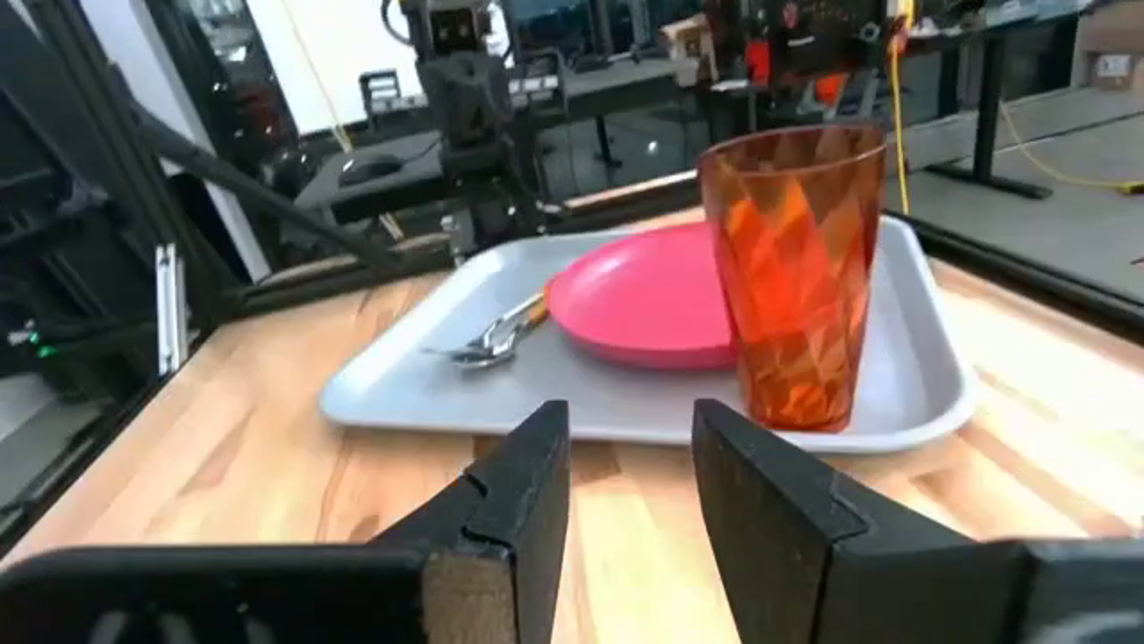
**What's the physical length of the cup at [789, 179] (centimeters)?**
16.5cm.

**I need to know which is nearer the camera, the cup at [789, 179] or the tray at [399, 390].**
The cup.

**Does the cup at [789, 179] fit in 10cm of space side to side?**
Yes.

